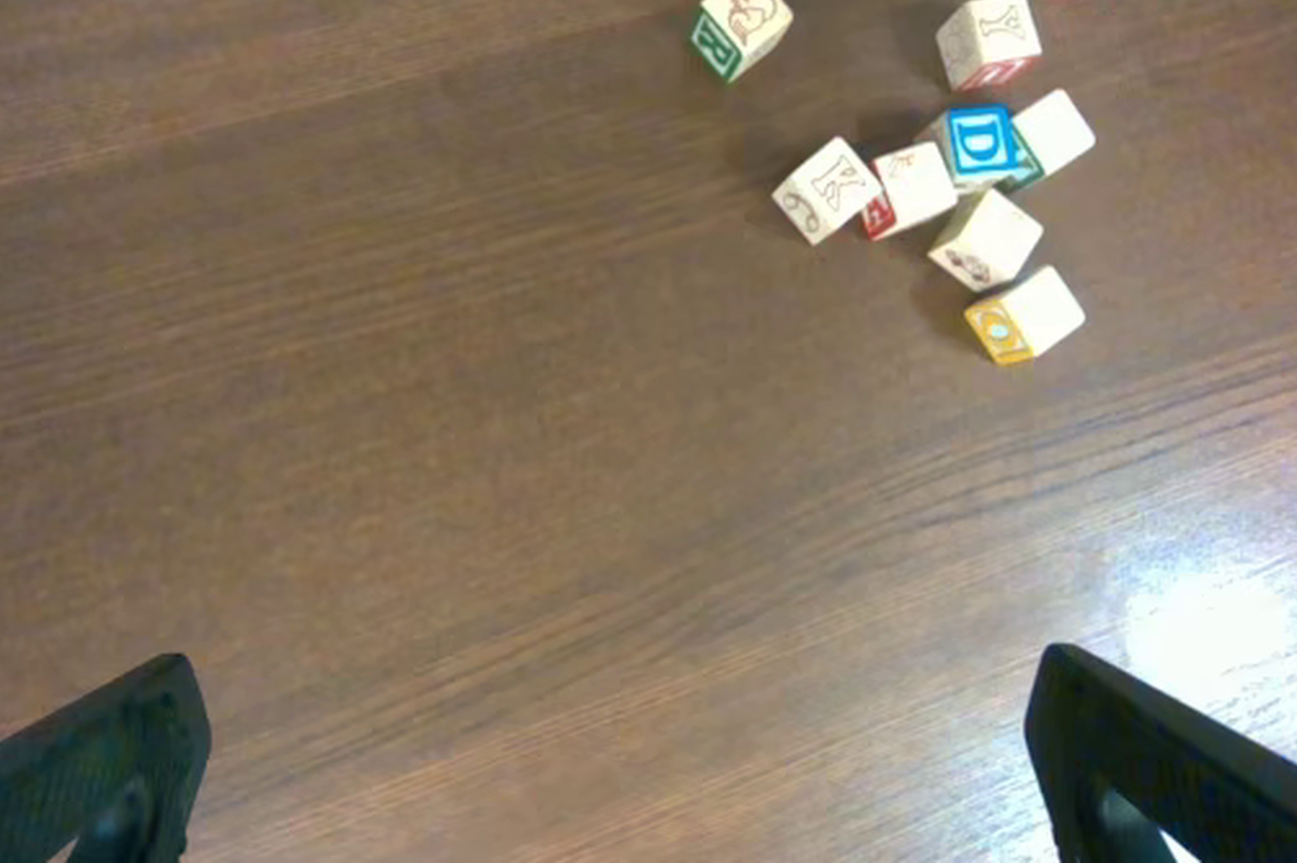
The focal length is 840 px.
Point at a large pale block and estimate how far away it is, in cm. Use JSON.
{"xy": [830, 189], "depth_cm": 35.8}
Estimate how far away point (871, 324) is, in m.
0.386
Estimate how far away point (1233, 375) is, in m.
0.410
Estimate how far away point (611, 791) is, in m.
0.349
